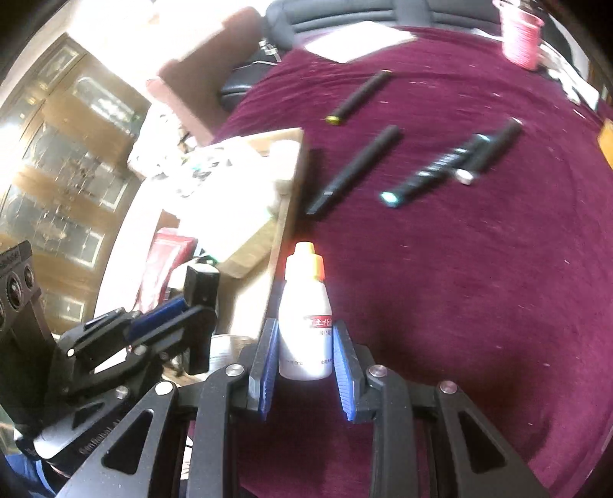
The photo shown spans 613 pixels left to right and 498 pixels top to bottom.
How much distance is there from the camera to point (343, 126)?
0.862ft

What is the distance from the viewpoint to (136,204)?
2204 millimetres

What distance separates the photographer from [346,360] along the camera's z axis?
90 mm

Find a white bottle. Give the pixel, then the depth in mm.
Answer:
[305, 318], 104 mm

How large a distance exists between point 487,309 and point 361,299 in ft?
0.368

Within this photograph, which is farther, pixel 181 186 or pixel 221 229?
pixel 181 186

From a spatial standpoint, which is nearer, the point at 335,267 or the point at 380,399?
the point at 380,399

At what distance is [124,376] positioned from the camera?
7.7 cm

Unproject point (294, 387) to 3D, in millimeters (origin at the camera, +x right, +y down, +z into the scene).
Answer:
(-7, 113, 193)

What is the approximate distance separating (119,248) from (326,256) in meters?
2.826

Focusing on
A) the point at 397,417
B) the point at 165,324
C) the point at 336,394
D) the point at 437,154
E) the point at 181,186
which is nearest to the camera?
the point at 397,417

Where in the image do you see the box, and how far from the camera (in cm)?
(286, 199), 21.7 cm

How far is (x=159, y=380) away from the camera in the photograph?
0.090m

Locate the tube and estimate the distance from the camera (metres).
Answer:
[167, 254], 0.258 metres

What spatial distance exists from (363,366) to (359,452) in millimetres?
136

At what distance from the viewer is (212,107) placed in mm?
1076

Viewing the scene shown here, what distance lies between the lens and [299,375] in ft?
0.326

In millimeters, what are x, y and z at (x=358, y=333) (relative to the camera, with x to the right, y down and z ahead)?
(47, 58, 187)

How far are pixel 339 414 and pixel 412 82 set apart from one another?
1.383ft

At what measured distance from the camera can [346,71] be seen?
0.303 metres
